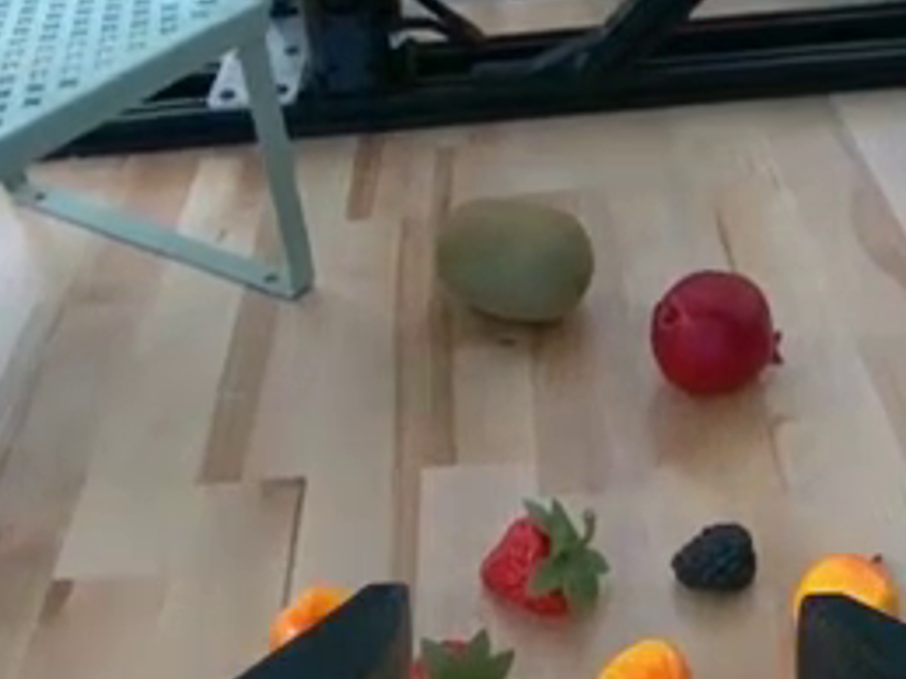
teleop here, will the red fruit at (715, 341) fit between the pads at 0.021 m open? (yes/no)
Answer:
No.
Determine the physical width of the kiwi.
Answer:
About 0.065 m.
How far is the dark berry at (715, 565) from me, looking through this camera?
Answer:
About 0.364 m.
